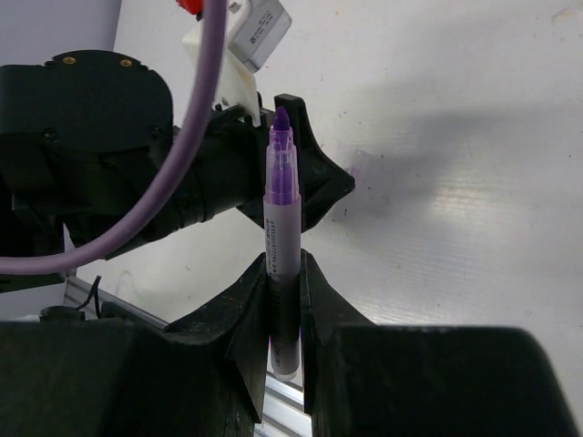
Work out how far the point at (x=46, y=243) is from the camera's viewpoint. The depth at the point at (x=46, y=243) is 18 cm.
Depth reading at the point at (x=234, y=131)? The camera is separated from the point at (x=234, y=131) by 24 cm.
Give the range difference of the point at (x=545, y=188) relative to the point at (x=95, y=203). Compared with the point at (x=95, y=203), the point at (x=545, y=188) is farther from the lens by 8 cm.
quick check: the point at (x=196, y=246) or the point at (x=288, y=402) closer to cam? Depth-wise, of the point at (x=196, y=246) and the point at (x=288, y=402), the nearer is the point at (x=288, y=402).
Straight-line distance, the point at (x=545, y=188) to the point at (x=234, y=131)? distance from the point at (x=545, y=188) to the point at (x=234, y=131) is roughly 22 cm
